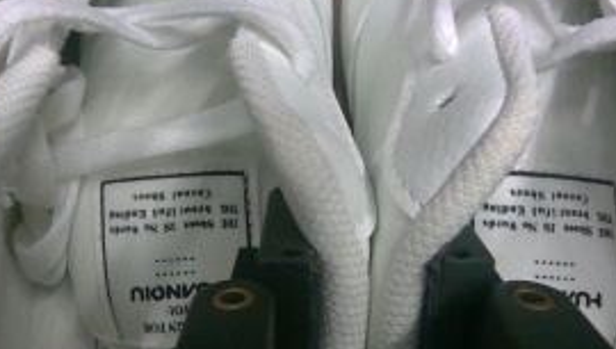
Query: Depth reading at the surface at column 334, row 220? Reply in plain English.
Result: Looking through the camera, the surface at column 334, row 220 is about 8.5 centimeters away.
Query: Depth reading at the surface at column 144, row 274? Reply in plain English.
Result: Looking through the camera, the surface at column 144, row 274 is about 12.4 centimeters away.
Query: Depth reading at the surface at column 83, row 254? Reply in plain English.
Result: Looking through the camera, the surface at column 83, row 254 is about 12.4 centimeters away.
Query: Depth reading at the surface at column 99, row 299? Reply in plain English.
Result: Looking through the camera, the surface at column 99, row 299 is about 12.1 centimeters away.
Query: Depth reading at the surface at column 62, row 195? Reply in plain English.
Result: Looking through the camera, the surface at column 62, row 195 is about 12.5 centimeters away.
